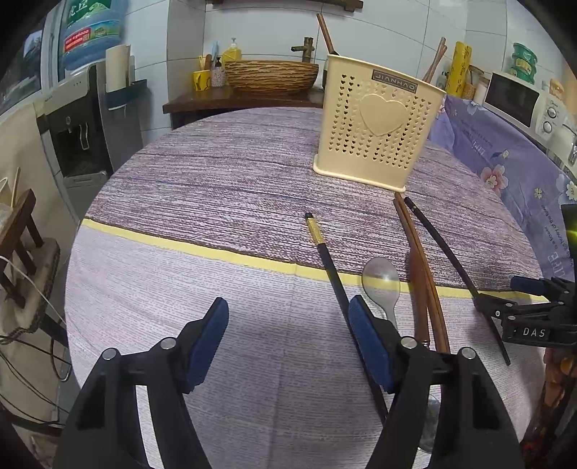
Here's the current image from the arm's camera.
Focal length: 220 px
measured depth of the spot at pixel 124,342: 11 cm
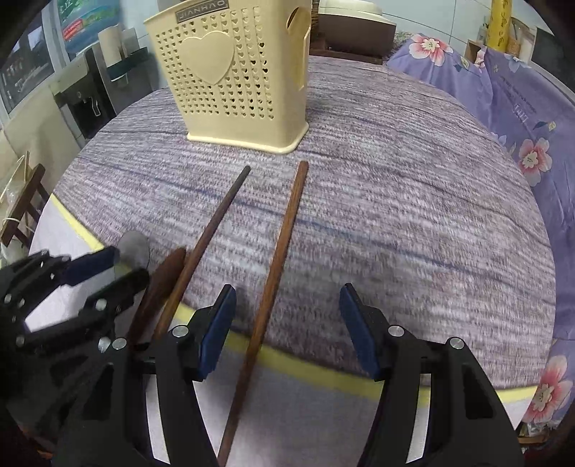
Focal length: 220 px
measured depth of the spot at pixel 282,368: 10 cm
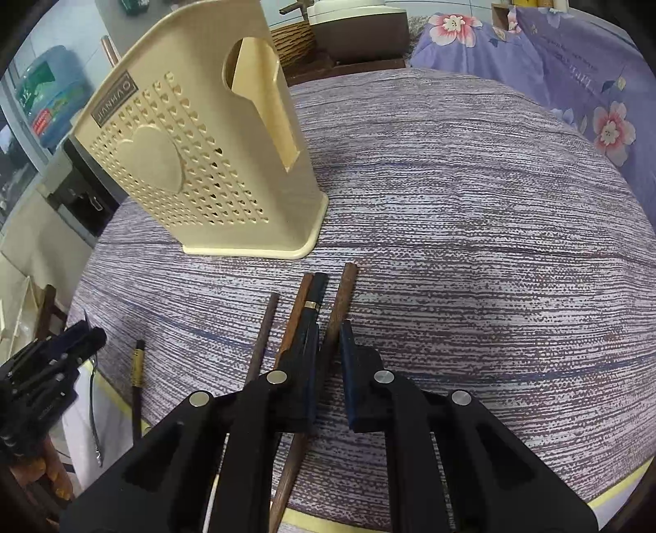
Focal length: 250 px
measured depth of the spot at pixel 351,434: 10 cm
